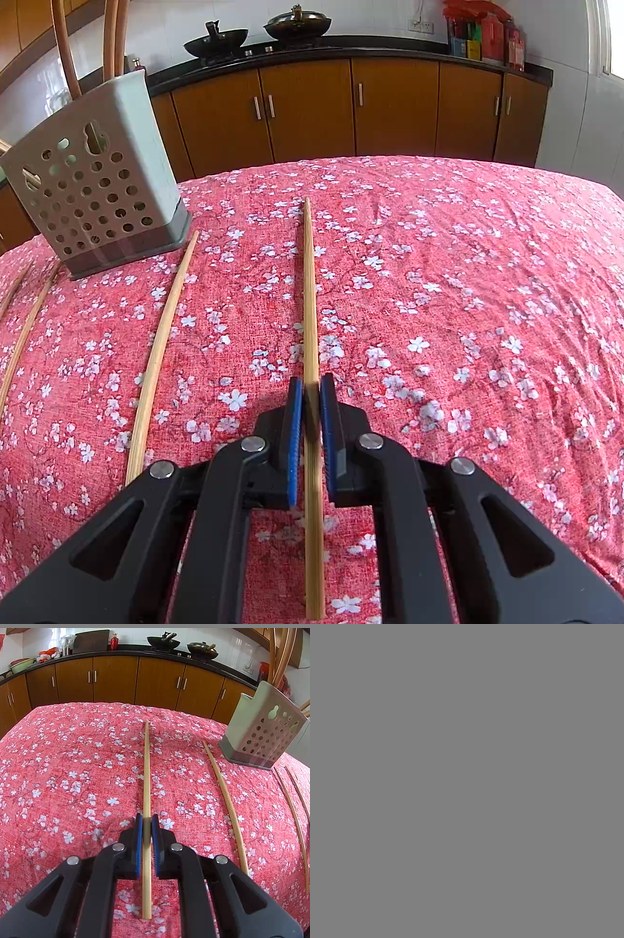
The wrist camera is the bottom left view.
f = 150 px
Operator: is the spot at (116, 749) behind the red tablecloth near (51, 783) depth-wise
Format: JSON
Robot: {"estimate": true}
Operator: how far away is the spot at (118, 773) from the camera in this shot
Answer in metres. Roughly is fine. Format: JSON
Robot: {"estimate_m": 0.16}
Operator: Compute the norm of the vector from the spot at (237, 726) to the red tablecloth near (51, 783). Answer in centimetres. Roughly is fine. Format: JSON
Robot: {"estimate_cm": 27}
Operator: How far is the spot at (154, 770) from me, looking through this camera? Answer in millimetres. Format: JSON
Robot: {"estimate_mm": 174}
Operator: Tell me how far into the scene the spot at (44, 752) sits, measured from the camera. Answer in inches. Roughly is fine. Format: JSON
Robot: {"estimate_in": 6}
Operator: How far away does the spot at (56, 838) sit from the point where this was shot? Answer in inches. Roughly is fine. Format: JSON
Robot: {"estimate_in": 4}
